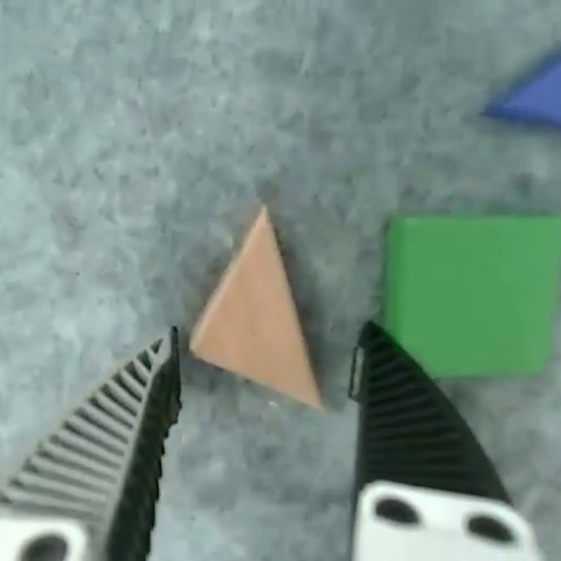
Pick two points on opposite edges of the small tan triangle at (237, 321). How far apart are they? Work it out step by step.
True size ~ 2.3 cm
Opposite edges: (191, 335), (294, 306)
Size in the image = sqrt((294 - 191)**2 + (335 - 306)**2) = 107 px
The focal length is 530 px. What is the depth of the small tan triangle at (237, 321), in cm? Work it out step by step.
Distance from the camera = focal length * true size / size in the image = 530 * 2.3 / 107 = 11.4 cm
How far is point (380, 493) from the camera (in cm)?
7.5
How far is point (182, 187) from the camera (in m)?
0.112
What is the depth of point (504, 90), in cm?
11.2
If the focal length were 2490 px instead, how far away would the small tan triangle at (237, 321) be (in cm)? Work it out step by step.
Distance from the camera = focal length * true size / size in the image = 2490 * 2.3 / 107 = 53.5 cm
